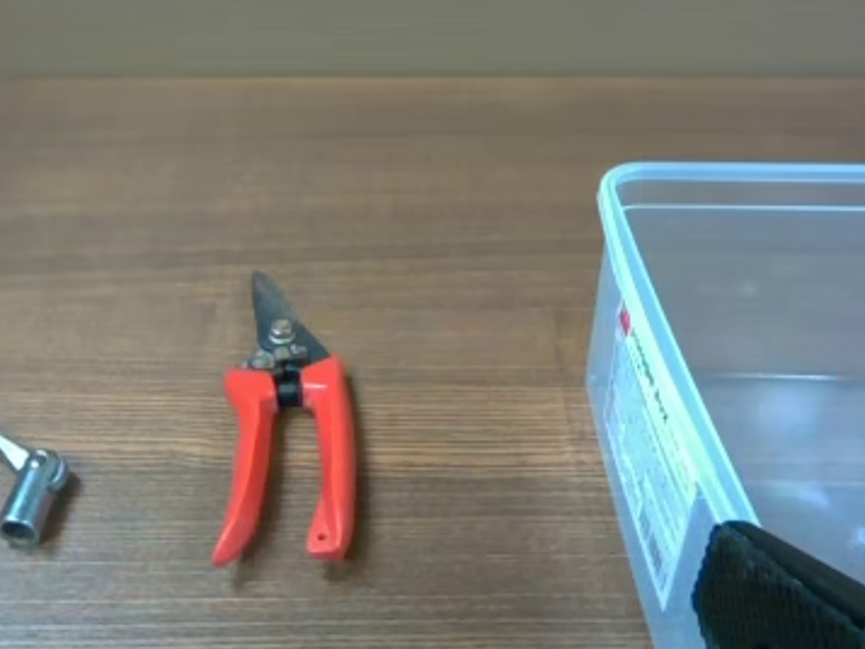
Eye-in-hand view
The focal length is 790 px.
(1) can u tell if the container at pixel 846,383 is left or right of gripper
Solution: Right.
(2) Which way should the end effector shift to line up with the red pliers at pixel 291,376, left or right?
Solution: Left.
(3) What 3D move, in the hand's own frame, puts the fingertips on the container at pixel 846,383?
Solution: Right by 22.0 cm / down by 11.5 cm / forward by 21.1 cm.
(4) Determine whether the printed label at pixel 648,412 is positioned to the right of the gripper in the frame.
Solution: Yes.
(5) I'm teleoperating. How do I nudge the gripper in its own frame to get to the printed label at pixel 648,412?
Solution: Right by 8.8 cm / down by 5.8 cm / forward by 11.1 cm.
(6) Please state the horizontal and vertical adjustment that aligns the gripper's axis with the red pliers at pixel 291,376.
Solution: Left by 1.8 cm / down by 11.3 cm.
